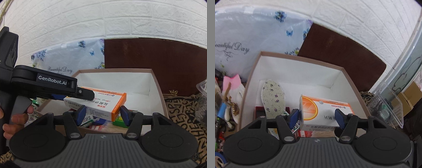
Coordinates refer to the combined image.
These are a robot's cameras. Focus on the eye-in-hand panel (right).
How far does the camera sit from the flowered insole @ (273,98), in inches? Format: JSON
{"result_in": 10.0}
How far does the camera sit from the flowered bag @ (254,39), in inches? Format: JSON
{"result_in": 7.7}
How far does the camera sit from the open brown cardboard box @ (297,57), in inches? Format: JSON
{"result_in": 11.0}
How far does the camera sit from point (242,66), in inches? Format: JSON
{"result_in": 9.4}
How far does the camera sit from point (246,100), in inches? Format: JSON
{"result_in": 5.4}
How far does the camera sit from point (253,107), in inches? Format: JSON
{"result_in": 8.0}
